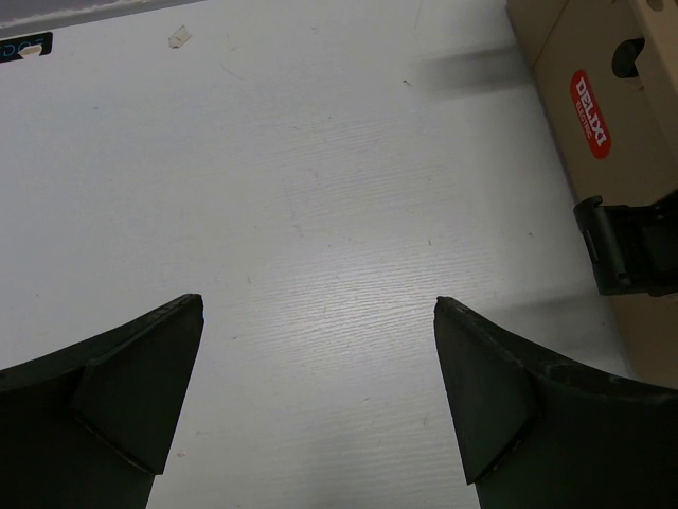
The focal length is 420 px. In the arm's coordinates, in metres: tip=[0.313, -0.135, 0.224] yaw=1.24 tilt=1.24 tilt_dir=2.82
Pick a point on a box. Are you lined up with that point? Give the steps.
Box: at (610, 103)
Going straight down, the gripper lands at: (334, 367)
Gap right in the image ≈ 0.199 m
Gap up in the image ≈ 0.167 m
Image right, in the arm's axes = (cos(yaw), sin(yaw)) = (cos(1.24), sin(1.24)) = (0.325, 0.946)
Image up, in the arm's axes = (-sin(yaw), cos(yaw)) = (-0.946, 0.325)
Move = gap right × image right + gap up × image up = 0.199 × (0.325, 0.946) + 0.167 × (-0.946, 0.325) = (-0.093, 0.243) m
Goal = tip + move = (0.313, -0.135) + (-0.093, 0.243) = (0.220, 0.108) m
Distance to move = √((-0.093)² + 0.243²) = 0.260 m
Lined up (within 0.02 m)? 0.260 ≥ 0.02, so no
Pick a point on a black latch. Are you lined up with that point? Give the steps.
Black latch: at (631, 241)
Going straight down, the gripper lands at: (334, 367)
Gap right in the image ≈ 0.161 m
Gap up in the image ≈ 0.047 m
Image right, in the arm's axes = (cos(yaw), sin(yaw)) = (cos(1.24), sin(1.24)) = (0.325, 0.946)
Image up, in the arm's axes = (-sin(yaw), cos(yaw)) = (-0.946, 0.325)
Move = gap right × image right + gap up × image up = 0.161 × (0.325, 0.946) + 0.047 × (-0.946, 0.325) = (0.008, 0.168) m
Goal = tip + move = (0.313, -0.135) + (0.008, 0.168) = (0.321, 0.033) m
Distance to move = √(0.008² + 0.168²) = 0.168 m
Lined up (within 0.02 m)? 0.168 ≥ 0.02, so no
